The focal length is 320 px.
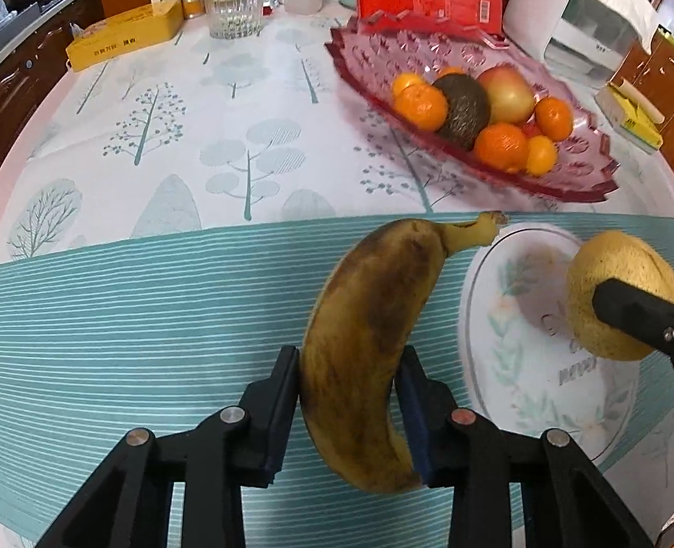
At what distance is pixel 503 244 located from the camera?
220 millimetres

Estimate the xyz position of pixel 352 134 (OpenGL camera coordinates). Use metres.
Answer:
(0.013, 0.117, -0.252)

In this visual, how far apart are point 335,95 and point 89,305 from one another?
0.901 ft

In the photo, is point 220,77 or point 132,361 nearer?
point 132,361

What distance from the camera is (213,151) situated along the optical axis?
23.1 centimetres

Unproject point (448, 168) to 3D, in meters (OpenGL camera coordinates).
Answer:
(0.093, 0.088, -0.248)

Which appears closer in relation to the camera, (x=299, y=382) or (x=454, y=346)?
(x=299, y=382)

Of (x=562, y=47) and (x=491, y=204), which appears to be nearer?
(x=491, y=204)

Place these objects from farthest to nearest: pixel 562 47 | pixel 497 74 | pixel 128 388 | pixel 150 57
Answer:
1. pixel 562 47
2. pixel 150 57
3. pixel 497 74
4. pixel 128 388

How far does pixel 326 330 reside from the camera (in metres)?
0.10

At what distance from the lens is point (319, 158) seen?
23.6cm

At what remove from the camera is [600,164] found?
0.646ft

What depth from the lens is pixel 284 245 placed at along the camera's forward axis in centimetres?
20.1

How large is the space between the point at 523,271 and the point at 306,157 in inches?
7.32

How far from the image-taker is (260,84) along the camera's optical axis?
27.6cm

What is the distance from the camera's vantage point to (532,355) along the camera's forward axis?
185mm

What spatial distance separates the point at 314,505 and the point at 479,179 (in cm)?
26.2

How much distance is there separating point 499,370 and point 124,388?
0.752 feet

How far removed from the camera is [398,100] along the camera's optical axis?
208 mm

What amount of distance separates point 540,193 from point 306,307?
0.15m

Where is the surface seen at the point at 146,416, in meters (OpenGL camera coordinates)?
(-0.108, -0.080, -0.147)

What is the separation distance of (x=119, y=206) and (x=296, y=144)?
0.487 feet

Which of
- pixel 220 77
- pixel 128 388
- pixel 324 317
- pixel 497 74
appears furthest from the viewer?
pixel 220 77
